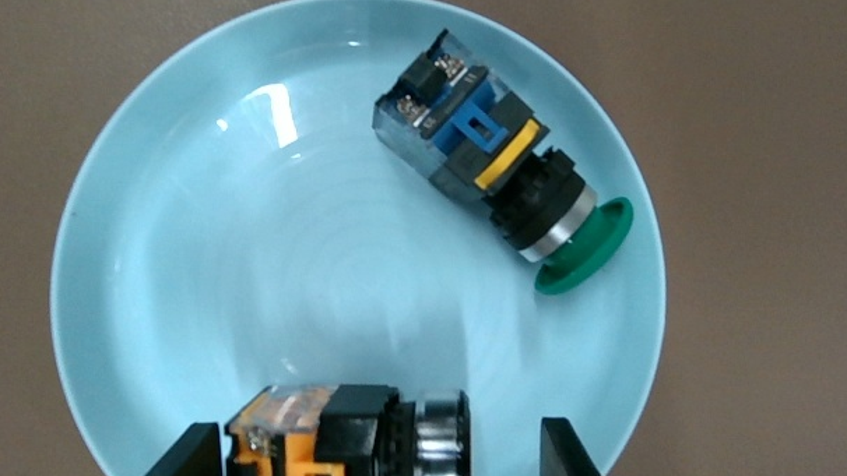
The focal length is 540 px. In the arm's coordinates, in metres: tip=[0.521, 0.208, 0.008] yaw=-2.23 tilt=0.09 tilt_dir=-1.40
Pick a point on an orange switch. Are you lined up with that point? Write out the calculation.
Orange switch: pixel (345, 452)
Where the gripper would land: (384, 432)
Gap right in the picture ≈ -0.010 m
Gap up in the picture ≈ 0.002 m
Picture right, in the arm's axes = (cos(yaw), sin(yaw)) = (cos(-2.23), sin(-2.23)) = (-0.612, -0.790)
Picture up, in the arm's axes = (-sin(yaw), cos(yaw)) = (0.790, -0.612)
Move = gap right × picture right + gap up × picture up = -0.010 × (-0.612, -0.790) + 0.002 × (0.790, -0.612) = (0.008, 0.007) m
Goal = tip + move = (0.521, 0.208) + (0.008, 0.007) = (0.529, 0.215) m
Distance to move = √(0.008² + 0.007²) = 0.011 m
Lined up (within 0.02 m)? 0.011 < 0.02, so yes
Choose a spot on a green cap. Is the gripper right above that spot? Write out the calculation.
Green cap: pixel (586, 247)
Where the gripper would land: (384, 432)
Gap right in the picture ≈ 0.059 m
Gap up in the picture ≈ 0.056 m
Picture right, in the arm's axes = (cos(yaw), sin(yaw)) = (cos(-2.23), sin(-2.23)) = (-0.612, -0.790)
Picture up, in the arm's axes = (-sin(yaw), cos(yaw)) = (0.790, -0.612)
Move = gap right × picture right + gap up × picture up = 0.059 × (-0.612, -0.790) + 0.056 × (0.790, -0.612) = (0.008, -0.081) m
Goal = tip + move = (0.521, 0.208) + (0.008, -0.081) = (0.529, 0.127) m
Distance to move = √(0.008² + (-0.081)²) = 0.081 m
Lined up (within 0.02 m)? 0.081 ≥ 0.02, so no
